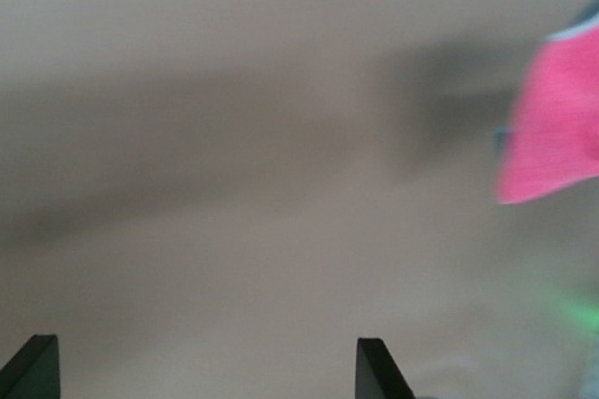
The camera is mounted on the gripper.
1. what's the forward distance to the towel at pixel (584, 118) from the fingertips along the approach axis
7.5 inches
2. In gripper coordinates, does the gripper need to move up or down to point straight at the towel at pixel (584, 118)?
up
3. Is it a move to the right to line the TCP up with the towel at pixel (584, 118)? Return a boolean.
true
